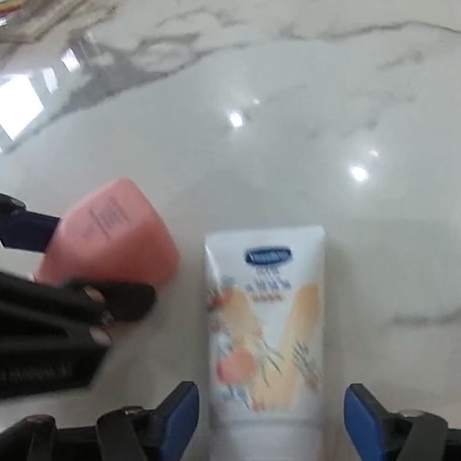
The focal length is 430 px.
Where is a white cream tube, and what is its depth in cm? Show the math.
Position in the image: (265, 278)
Endpoints: (209, 349), (322, 347)
Apparent size = sqrt((322 - 209)^2 + (349 - 347)^2) = 113 px
Actual size ≈ 4.1 cm
Depth = focal length * actual size / apparent size = 430 * 4.1 / 113 = 15.6 cm
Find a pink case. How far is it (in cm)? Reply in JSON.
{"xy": [112, 237], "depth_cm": 17.0}
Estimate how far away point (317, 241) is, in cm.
16.9
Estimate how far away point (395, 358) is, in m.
0.18
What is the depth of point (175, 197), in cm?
23.0
